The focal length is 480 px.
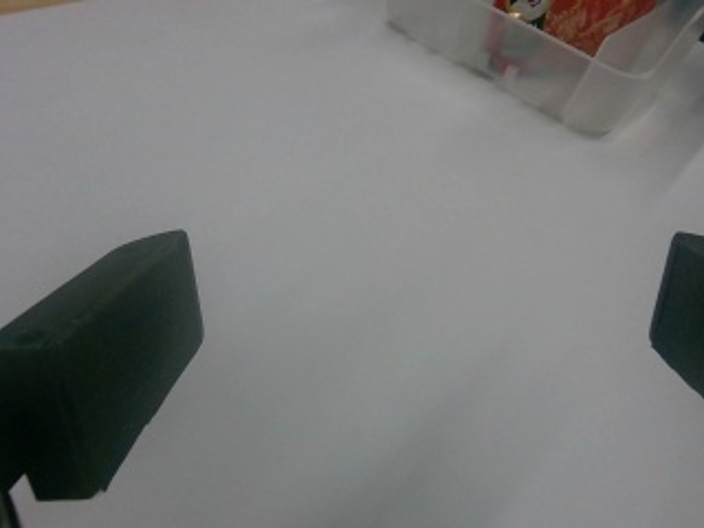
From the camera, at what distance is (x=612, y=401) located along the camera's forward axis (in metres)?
0.196

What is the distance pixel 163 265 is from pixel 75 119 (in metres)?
0.256

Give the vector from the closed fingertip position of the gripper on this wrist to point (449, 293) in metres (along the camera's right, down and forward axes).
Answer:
(0.028, 0.012, 0.117)

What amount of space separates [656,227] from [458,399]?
182mm

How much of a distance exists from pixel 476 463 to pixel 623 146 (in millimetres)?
267

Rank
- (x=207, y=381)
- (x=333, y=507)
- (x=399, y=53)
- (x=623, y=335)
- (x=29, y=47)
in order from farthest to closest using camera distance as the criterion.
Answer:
(x=399, y=53) > (x=29, y=47) > (x=623, y=335) > (x=207, y=381) > (x=333, y=507)

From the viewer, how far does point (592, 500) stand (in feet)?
0.552

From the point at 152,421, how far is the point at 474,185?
20.6 cm

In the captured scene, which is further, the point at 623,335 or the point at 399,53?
the point at 399,53

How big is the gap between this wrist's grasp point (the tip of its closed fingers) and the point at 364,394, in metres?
0.095

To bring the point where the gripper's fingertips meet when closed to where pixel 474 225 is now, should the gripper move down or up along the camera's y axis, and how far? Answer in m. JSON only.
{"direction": "up", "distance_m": 0.023}

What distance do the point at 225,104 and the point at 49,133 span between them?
0.317ft

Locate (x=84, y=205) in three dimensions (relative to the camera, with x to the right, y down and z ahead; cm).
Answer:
(-12.8, -2.8, 24.2)

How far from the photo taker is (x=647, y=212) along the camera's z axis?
0.283m

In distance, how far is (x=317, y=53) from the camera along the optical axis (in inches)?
14.46

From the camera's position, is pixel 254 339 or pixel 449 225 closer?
pixel 254 339

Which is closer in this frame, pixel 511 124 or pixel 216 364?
pixel 216 364

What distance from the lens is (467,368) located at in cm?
20.1

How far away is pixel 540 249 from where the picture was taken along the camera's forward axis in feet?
0.828

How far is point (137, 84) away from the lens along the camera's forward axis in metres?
0.315

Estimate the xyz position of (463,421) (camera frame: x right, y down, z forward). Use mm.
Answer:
(44, 62, 186)

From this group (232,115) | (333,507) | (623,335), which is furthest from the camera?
(232,115)

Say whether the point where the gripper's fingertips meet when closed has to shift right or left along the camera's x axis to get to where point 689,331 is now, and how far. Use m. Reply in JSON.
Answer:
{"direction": "right", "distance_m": 0.038}

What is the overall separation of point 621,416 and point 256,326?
15.9 centimetres

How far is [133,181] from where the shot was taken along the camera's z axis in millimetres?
256

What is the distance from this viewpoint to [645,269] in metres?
0.251

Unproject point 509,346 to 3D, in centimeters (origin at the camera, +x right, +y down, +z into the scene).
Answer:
(7.1, 3.7, 21.0)
